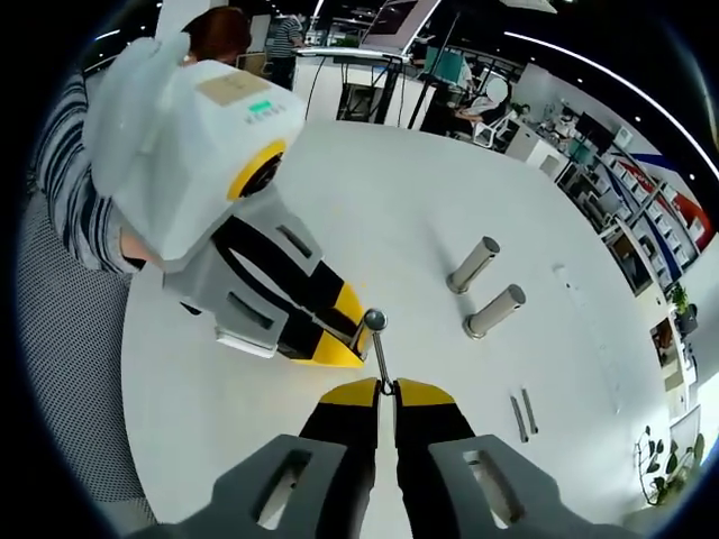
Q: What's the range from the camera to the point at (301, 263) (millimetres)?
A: 132
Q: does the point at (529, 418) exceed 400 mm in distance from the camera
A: no
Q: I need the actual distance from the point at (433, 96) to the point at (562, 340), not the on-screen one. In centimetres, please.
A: 214.9
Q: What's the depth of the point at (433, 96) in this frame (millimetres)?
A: 1590
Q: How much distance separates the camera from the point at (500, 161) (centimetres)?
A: 57.7
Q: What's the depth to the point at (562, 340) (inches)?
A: 9.1
